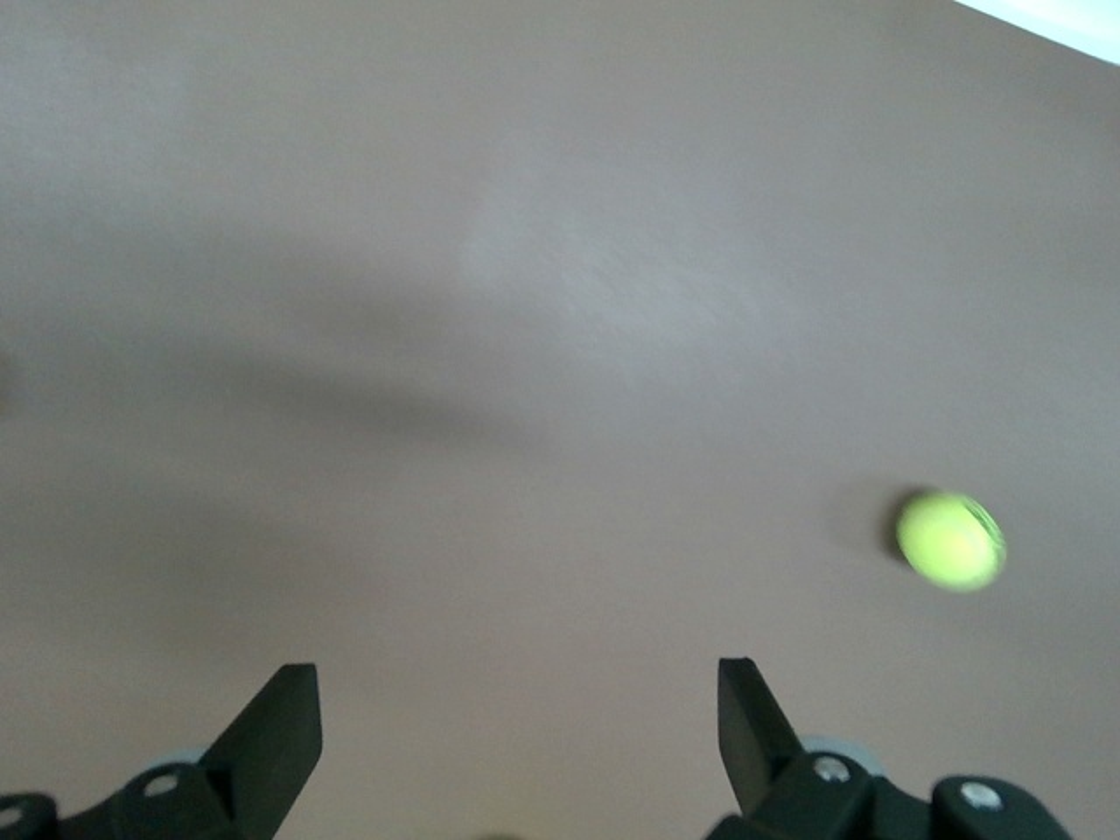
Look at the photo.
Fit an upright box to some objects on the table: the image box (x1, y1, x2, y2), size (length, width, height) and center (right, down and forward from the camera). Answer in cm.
yellow-green tennis ball: [896, 492, 1006, 592]; [7.1, 6.2, 5.9]; [28.8, 8.7, 51.0] cm

